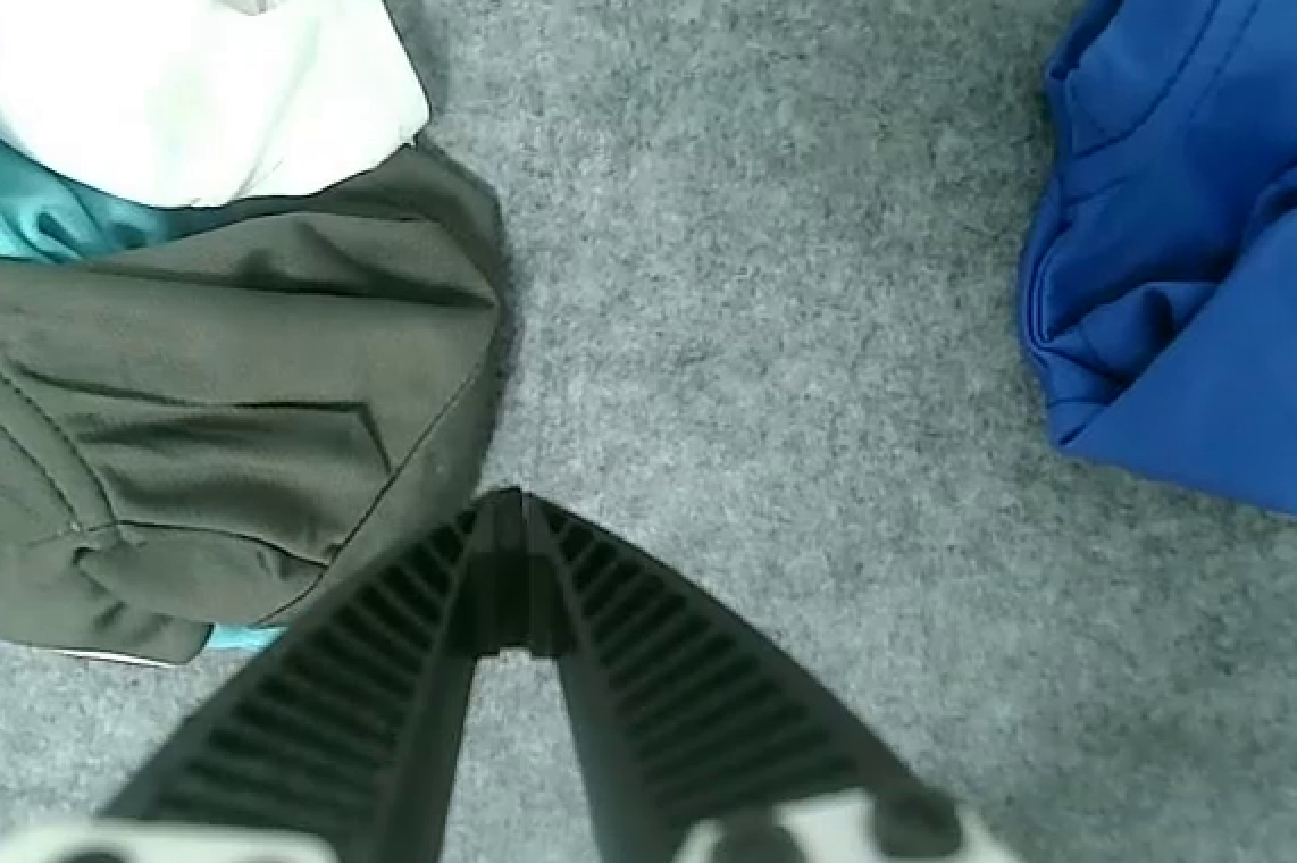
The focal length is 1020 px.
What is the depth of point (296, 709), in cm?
9.0
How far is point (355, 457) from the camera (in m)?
0.23
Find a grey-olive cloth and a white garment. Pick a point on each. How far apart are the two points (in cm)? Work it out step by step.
Grey-olive cloth: pixel (132, 450), depth ≈ 20.3 cm
White garment: pixel (114, 14), depth ≈ 19.9 cm
Offset across the image ≈ 8.5 cm
Depth offset = 20.3 − 19.9 = 0.4 cm
Total distance = √(offset across the image² + depth offset²) = √(8.5² + 0.4²) = 8.5 cm
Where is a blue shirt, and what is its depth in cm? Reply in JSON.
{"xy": [1168, 273], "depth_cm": 21.7}
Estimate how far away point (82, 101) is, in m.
0.20
